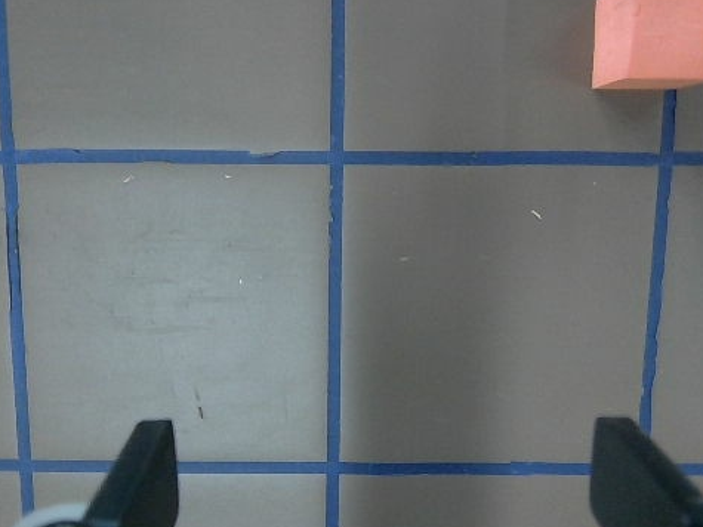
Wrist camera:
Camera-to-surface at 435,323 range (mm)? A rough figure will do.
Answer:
525 mm.
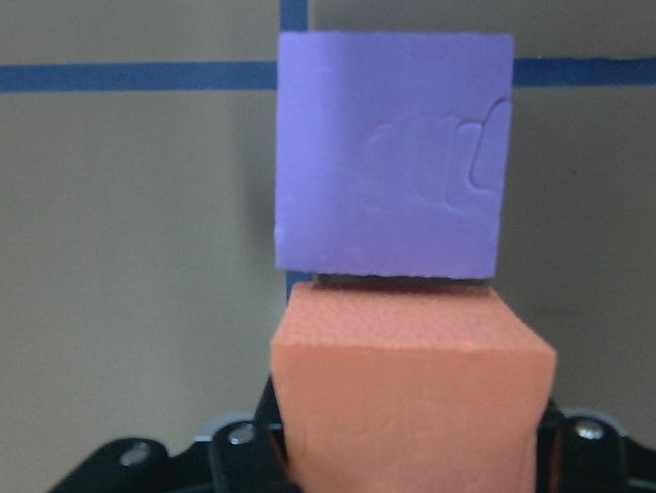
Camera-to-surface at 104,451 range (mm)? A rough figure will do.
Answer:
105 mm.
